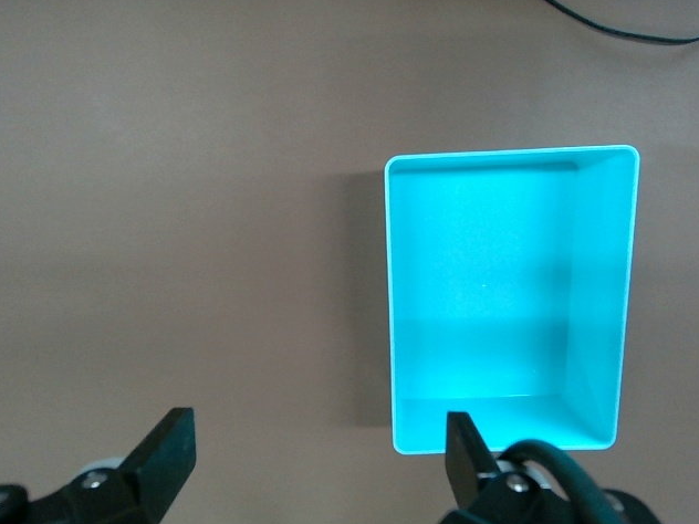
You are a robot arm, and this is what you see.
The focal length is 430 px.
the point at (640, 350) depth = 53.7 cm
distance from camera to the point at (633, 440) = 56.0 cm
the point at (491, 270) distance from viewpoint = 52.3 cm
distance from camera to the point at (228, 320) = 54.8 cm
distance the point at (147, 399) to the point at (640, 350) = 64.8 cm
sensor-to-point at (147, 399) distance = 57.3 cm
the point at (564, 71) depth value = 47.9 cm
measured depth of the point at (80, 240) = 53.6 cm
